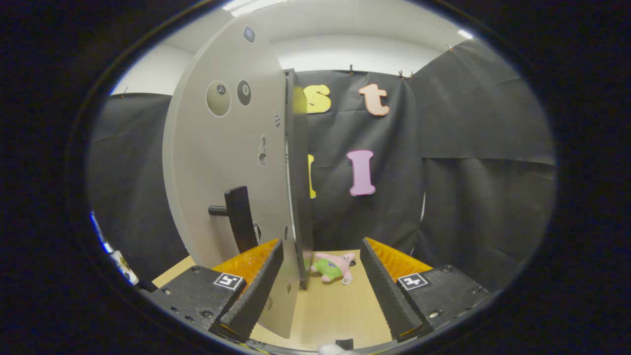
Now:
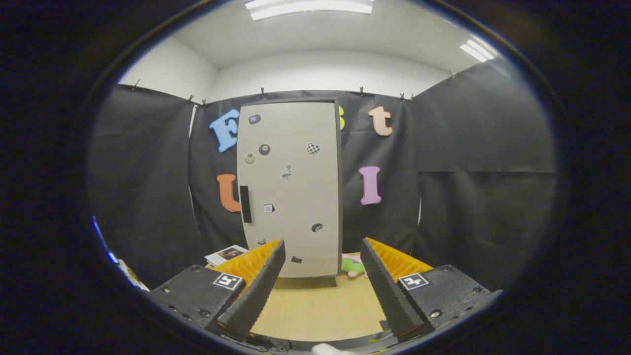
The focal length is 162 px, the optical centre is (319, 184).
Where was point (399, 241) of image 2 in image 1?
[397, 239]
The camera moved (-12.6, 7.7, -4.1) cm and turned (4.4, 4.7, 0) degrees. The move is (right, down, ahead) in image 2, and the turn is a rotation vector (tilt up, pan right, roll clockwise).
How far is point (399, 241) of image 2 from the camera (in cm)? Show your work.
In image 1: (397, 239)
Lens distortion: too large to triangulate
Estimated depth ≈ 115.6 cm
